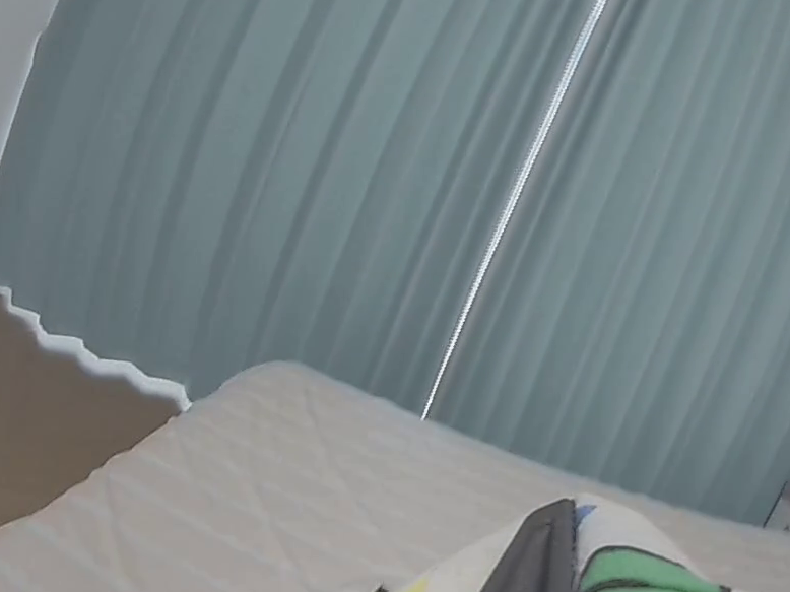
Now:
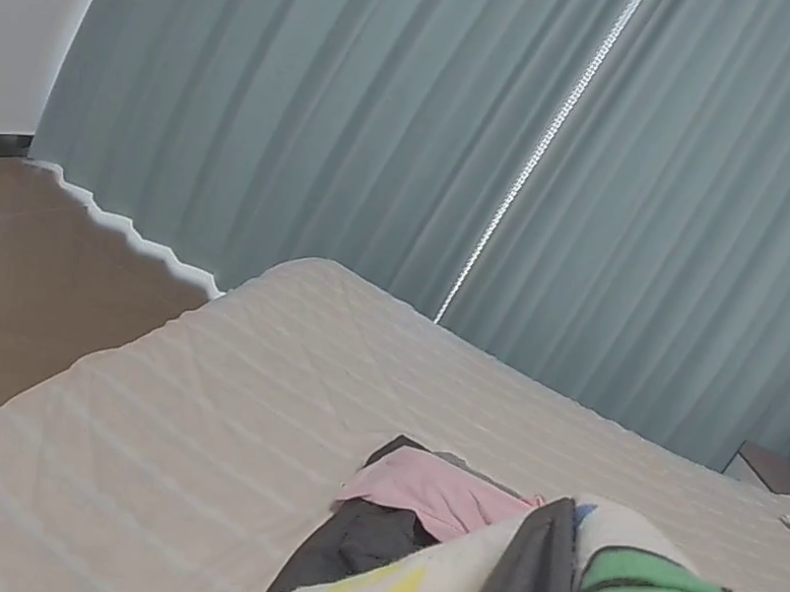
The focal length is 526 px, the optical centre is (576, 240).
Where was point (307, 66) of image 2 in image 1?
[243, 149]
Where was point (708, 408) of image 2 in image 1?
[739, 454]
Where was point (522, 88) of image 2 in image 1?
[480, 138]
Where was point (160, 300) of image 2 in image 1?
[130, 419]
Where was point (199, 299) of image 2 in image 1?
[171, 411]
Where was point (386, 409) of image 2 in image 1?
[361, 549]
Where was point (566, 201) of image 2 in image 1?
[548, 255]
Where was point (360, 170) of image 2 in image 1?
[316, 254]
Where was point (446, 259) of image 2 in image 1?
[425, 341]
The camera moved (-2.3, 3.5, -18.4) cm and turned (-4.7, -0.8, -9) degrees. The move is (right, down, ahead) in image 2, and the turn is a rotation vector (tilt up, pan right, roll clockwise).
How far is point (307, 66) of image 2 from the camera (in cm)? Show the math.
Same point in image 1: (243, 149)
Lens distortion: too large to triangulate
Depth by eye ~ 150.6 cm
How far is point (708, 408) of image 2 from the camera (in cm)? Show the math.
Same point in image 1: (739, 454)
Lens distortion: too large to triangulate
Depth by eye ~ 184.8 cm
